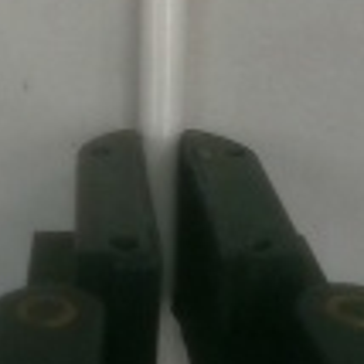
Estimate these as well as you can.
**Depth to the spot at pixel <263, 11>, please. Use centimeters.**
approx. 10.9 centimeters

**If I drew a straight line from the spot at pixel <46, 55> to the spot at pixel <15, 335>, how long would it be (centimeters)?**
approx. 5.6 centimeters

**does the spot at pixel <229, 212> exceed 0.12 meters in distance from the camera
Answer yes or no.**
no

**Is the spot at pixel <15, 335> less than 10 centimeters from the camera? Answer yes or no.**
yes

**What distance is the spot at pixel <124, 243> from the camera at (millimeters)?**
approx. 72 millimeters

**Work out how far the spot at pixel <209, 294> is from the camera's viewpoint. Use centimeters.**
approx. 7.5 centimeters

